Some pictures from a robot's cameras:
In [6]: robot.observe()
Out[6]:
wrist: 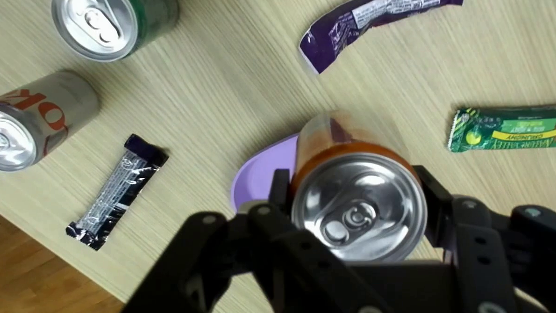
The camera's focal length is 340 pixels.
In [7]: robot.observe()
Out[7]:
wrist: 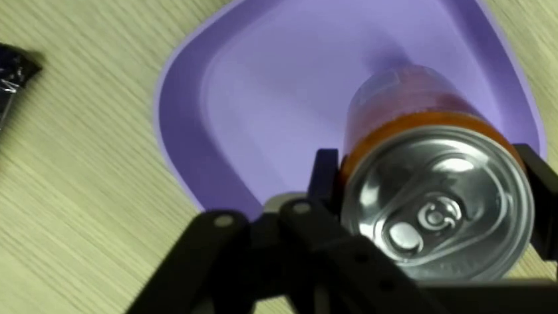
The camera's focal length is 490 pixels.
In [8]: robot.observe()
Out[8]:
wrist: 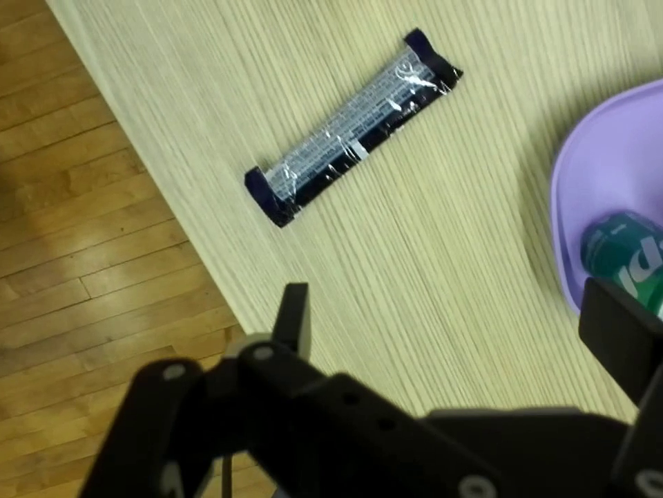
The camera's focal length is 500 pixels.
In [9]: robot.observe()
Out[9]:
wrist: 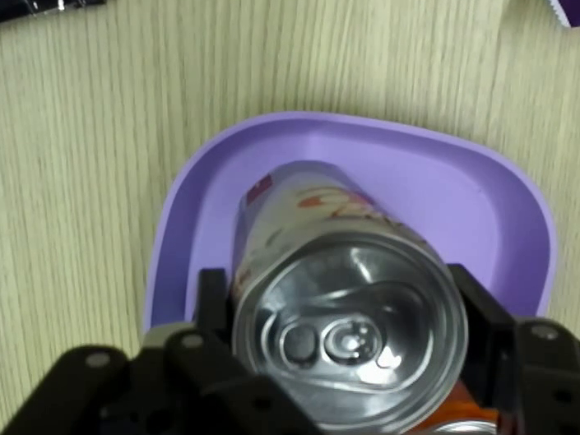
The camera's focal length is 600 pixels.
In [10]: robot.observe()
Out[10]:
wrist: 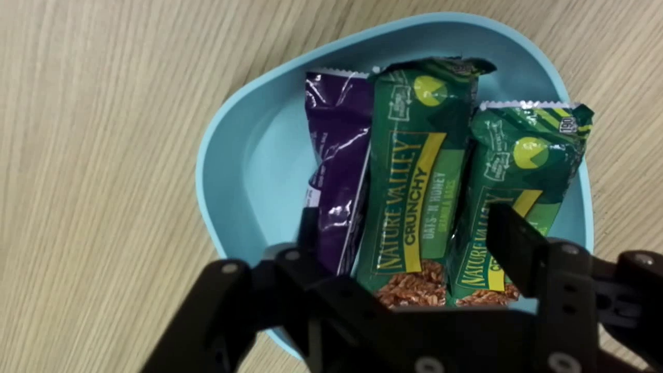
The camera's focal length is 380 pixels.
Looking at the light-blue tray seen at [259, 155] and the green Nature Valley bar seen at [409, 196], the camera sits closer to the green Nature Valley bar.
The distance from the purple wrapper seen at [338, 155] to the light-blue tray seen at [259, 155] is 5.9 centimetres.
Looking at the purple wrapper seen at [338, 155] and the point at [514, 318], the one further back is the purple wrapper seen at [338, 155].
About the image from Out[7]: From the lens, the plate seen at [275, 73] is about 26.9 centimetres away.
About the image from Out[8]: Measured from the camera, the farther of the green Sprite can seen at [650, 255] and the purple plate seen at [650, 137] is the purple plate.
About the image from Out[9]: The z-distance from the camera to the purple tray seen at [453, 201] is 30.5 centimetres.
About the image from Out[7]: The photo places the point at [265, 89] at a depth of 27.4 centimetres.
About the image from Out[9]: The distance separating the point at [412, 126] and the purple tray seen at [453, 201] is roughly 5.4 centimetres.
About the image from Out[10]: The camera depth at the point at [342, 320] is 8.3 centimetres.
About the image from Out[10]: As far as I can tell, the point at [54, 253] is 24.9 centimetres from the camera.
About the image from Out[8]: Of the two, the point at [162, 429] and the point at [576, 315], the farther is the point at [576, 315].
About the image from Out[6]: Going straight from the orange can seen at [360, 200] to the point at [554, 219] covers 6.4 centimetres.
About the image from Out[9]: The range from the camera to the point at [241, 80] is 28.4 centimetres.
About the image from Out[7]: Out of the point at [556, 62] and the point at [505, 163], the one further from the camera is the point at [556, 62].
